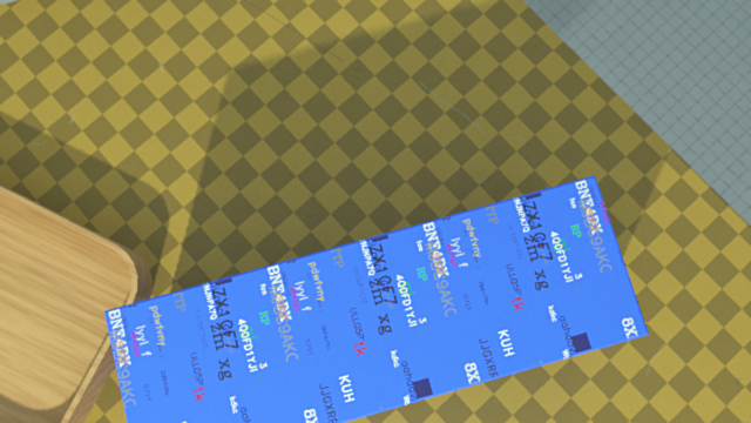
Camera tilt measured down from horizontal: 80°
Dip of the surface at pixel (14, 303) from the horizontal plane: 0°
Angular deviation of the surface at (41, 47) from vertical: 90°
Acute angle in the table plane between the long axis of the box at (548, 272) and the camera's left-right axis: 16°
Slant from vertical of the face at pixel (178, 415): 90°
